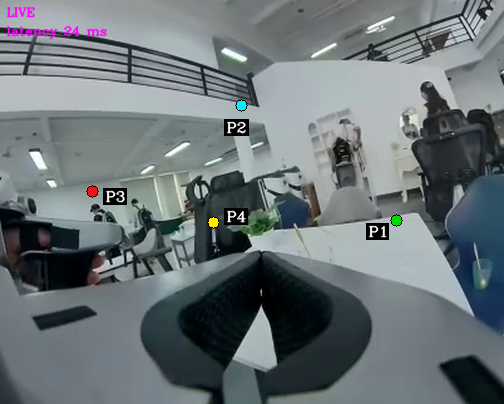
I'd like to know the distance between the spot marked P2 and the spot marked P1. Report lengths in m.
3.83 metres
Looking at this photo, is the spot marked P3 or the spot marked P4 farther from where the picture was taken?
the spot marked P3
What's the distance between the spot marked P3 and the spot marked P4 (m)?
5.97 metres
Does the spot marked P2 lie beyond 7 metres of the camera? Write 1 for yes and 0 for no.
0
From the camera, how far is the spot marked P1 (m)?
0.64 metres
